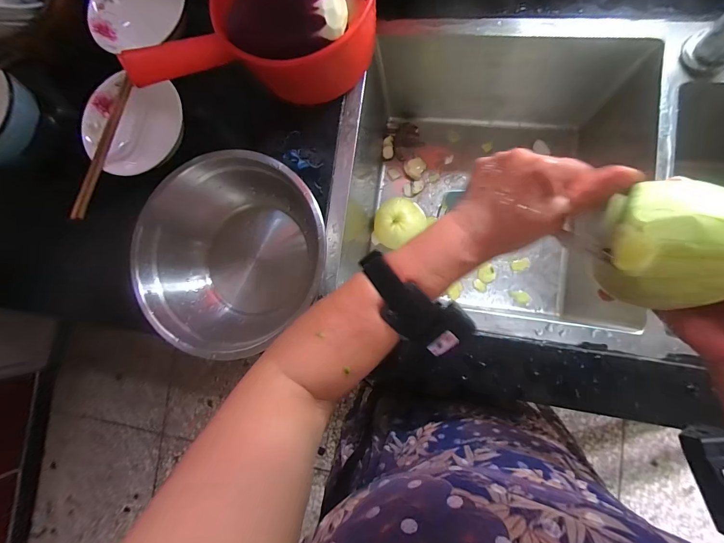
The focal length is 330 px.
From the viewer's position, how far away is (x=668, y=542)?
0.489ft

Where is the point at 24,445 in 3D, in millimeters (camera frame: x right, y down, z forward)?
(-1208, 623, 1220)

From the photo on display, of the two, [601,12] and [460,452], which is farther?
[601,12]

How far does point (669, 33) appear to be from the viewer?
38.0 cm

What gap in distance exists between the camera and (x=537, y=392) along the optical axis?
38.4cm

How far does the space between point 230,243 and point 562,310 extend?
54.8cm

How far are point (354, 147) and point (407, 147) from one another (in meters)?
0.223

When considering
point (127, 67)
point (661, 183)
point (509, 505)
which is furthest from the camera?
point (127, 67)

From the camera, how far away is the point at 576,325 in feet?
1.243

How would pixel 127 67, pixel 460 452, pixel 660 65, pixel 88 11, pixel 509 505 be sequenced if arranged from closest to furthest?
pixel 509 505 → pixel 460 452 → pixel 127 67 → pixel 660 65 → pixel 88 11

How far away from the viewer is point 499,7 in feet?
1.366

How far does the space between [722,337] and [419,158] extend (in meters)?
0.487

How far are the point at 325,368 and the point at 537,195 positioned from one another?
0.654ft

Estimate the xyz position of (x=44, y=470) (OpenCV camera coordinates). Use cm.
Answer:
(-116.4, 73.0, 125.0)

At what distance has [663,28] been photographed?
0.382 metres

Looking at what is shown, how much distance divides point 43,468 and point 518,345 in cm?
173.7

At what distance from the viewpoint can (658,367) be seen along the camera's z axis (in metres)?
0.360

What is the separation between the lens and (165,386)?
48.08 inches

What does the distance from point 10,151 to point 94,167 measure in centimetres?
15.2

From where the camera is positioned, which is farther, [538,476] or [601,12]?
[601,12]

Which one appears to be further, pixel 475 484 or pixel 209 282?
pixel 209 282

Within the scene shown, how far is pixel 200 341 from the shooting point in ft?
1.274

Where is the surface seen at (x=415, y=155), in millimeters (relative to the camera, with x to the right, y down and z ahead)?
(103, -221, 621)
